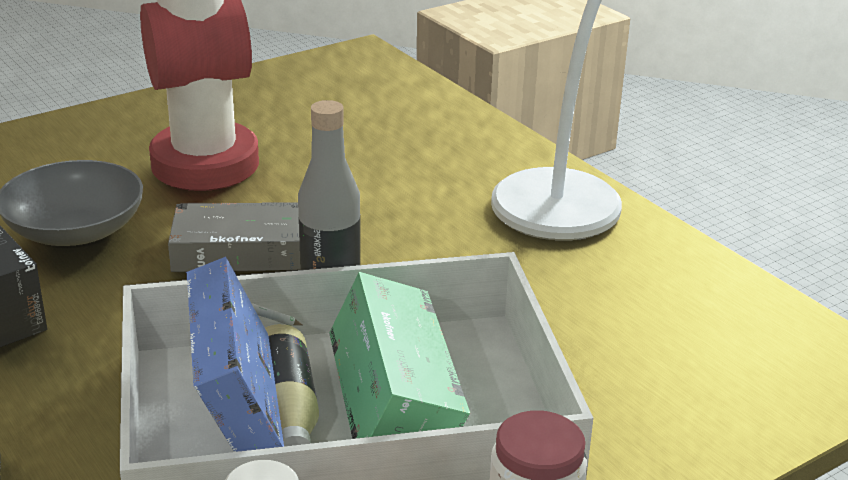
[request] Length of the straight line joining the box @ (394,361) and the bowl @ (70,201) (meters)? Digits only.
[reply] 0.57
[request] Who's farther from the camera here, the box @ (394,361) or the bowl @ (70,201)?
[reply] bowl
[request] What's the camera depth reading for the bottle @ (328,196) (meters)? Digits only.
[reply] 1.18
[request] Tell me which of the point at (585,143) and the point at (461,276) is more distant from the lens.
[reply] point at (585,143)
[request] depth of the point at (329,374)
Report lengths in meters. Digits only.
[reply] 1.18
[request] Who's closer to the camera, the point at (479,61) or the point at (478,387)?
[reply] point at (478,387)
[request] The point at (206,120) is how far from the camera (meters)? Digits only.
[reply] 1.47
